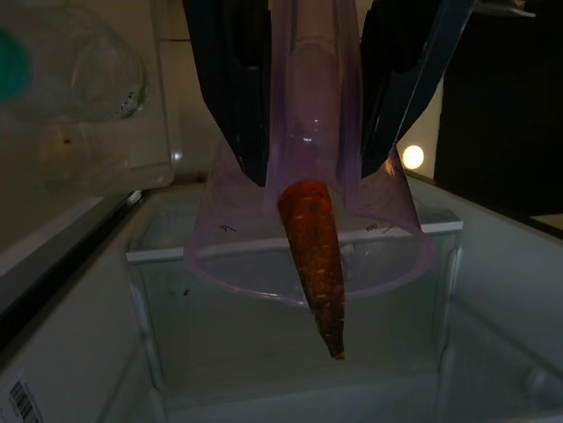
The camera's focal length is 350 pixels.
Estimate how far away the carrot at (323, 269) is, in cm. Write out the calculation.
True span ≈ 1.3 cm
Endpoints: (299, 276), (341, 265)
Span in the image = sqrt((341 - 299)^2 + (276 - 265)^2) = 43 px
Depth = focal length * true span / span in the image = 350 * 1.3 / 43 = 10.6 cm
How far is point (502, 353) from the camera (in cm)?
45.0
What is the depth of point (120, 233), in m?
0.42
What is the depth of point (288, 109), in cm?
9.2
